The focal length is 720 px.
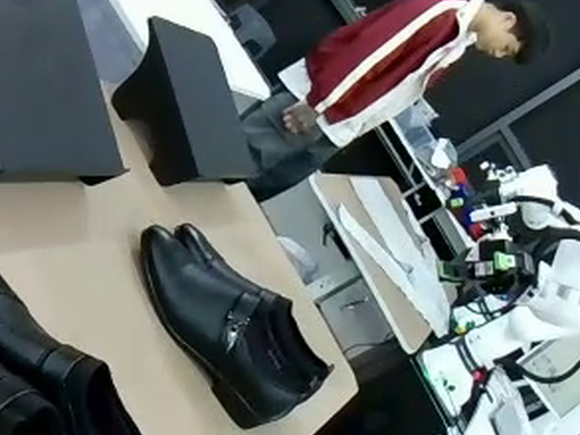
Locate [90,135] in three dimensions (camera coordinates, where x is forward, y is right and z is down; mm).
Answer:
(752, -213, -92)

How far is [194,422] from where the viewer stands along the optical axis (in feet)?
2.46

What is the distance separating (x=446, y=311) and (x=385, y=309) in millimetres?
654

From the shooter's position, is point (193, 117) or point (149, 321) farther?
point (193, 117)

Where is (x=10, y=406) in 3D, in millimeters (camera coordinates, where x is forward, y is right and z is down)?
(414, -173, 117)

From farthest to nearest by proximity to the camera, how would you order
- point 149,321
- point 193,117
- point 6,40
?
point 193,117 → point 149,321 → point 6,40

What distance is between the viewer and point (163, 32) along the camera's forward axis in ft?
3.30

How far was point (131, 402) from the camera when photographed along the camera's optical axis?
2.218ft

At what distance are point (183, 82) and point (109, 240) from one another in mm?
310

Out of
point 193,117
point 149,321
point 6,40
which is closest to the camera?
point 6,40

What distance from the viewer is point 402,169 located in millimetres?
4545

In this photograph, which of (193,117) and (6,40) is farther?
(193,117)

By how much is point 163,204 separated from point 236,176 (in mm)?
161

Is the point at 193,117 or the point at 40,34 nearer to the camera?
the point at 40,34

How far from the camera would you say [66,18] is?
77.6 cm

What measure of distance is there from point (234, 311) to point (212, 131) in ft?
1.13

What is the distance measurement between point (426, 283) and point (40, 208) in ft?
6.57

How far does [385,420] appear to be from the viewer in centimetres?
212.7

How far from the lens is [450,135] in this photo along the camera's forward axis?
4.79 m

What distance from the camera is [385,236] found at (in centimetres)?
240.4

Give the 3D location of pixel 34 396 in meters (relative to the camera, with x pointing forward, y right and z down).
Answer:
(0.429, -0.163, 0.114)

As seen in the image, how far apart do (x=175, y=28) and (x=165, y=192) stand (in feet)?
0.84

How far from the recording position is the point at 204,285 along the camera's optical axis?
818mm
